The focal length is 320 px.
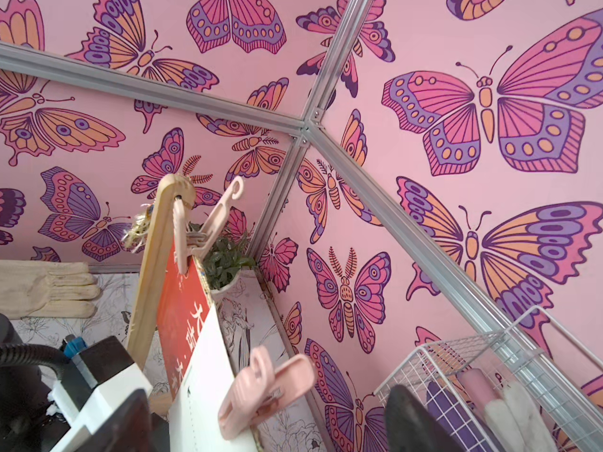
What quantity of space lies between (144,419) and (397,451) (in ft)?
0.238

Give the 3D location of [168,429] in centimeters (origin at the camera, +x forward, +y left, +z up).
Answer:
(23.6, 10.2, -14.5)

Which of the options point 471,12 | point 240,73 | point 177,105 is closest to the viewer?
point 471,12

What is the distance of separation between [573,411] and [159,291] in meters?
0.417

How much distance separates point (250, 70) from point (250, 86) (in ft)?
0.097

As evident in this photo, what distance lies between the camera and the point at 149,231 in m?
0.256

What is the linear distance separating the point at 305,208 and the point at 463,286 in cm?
40.1

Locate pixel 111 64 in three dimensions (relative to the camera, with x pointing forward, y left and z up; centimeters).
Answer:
(50.6, 32.1, 25.4)

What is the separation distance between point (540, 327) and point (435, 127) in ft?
0.920

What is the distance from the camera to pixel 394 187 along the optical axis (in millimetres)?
563

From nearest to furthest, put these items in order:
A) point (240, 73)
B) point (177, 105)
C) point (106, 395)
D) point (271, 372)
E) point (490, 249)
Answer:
1. point (271, 372)
2. point (106, 395)
3. point (490, 249)
4. point (177, 105)
5. point (240, 73)

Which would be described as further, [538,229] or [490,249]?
[490,249]

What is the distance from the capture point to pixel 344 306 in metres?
0.650

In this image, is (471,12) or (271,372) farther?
(471,12)

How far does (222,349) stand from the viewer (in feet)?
0.544

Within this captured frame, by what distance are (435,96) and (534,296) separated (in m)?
0.290

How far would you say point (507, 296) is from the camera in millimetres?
426

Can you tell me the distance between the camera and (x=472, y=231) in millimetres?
461

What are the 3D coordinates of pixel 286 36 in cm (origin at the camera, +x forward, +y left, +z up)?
(61.3, 3.2, 34.0)

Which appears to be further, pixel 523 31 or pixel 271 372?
pixel 523 31

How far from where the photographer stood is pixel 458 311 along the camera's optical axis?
471 millimetres

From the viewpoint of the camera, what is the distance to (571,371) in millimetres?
374

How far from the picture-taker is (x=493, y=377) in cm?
39.4
